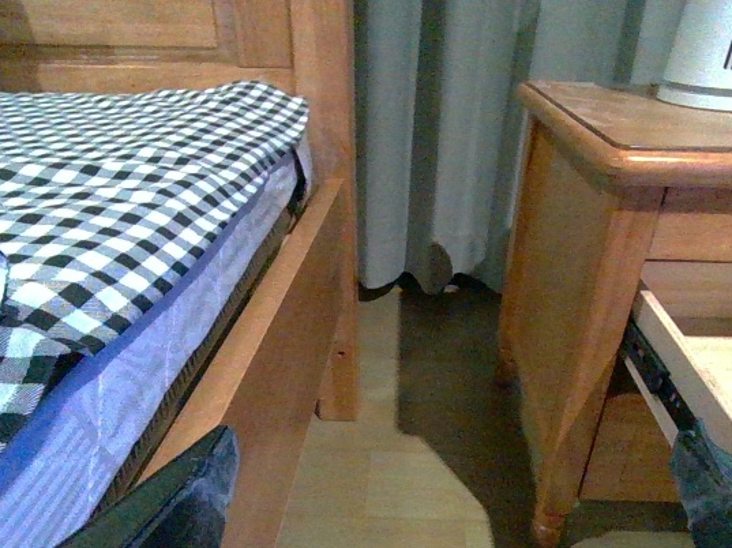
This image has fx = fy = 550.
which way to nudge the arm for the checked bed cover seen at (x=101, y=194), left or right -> Left.
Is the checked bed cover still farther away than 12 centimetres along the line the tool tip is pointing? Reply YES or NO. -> YES.
